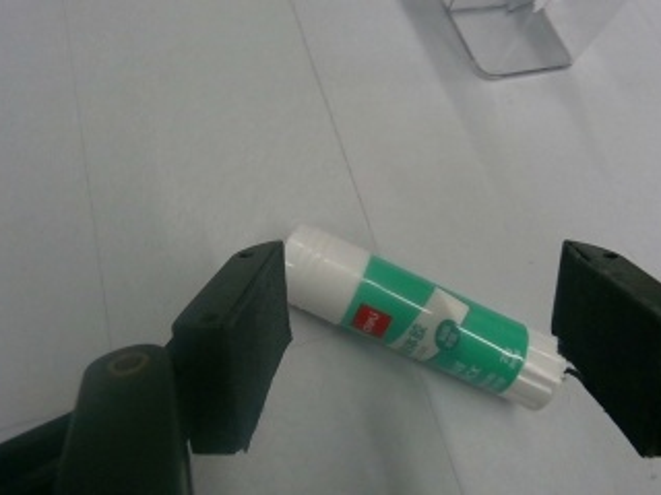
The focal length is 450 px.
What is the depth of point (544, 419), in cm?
15.9
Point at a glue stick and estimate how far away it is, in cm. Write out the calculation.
Pixel: (350, 287)
Opposite edges: (405, 353), (436, 285)
Size in the image = sqrt((436 - 405)**2 + (353 - 285)**2) = 75 px
Real size ~ 2.3 cm
Distance from the camera = focal length * real size / size in the image = 450 * 2.3 / 75 = 13.8 cm
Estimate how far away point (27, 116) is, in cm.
15.6
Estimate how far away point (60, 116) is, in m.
0.158
